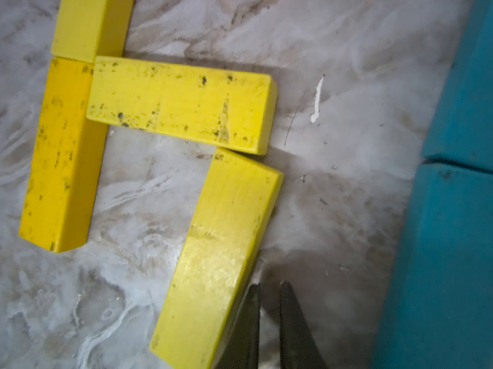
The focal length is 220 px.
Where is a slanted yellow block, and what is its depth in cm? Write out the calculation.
Position in the image: (70, 137)
Opposite edges: (50, 250), (84, 62)
Size in the image = √((84 - 50)² + (250 - 62)²) = 191 px
Physical size ≈ 8.9 cm
Distance from the camera = focal length × physical size / size in the image = 220 × 8.9 / 191 = 10.3 cm
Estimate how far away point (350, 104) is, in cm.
9.3
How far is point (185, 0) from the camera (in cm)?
11.2
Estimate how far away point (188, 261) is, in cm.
9.2
